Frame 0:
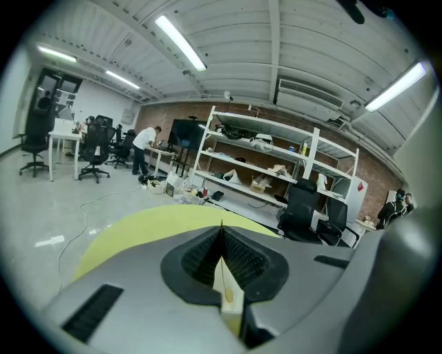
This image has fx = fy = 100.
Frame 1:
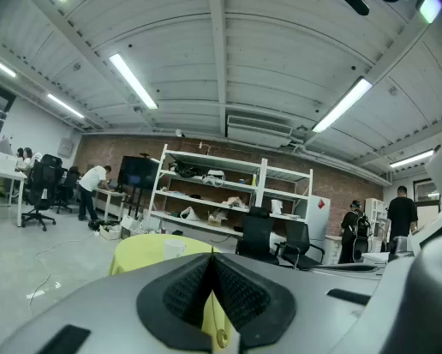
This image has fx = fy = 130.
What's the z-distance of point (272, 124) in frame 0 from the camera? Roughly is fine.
1.8 metres.
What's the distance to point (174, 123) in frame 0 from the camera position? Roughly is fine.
2.9 metres.
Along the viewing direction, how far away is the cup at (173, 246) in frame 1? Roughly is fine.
0.5 metres.
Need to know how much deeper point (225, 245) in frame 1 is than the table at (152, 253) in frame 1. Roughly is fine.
2.2 metres.
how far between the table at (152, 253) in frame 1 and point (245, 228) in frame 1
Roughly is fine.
1.8 metres.
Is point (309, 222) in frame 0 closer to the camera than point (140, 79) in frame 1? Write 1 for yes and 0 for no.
1
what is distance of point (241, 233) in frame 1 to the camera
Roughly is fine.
2.3 metres.
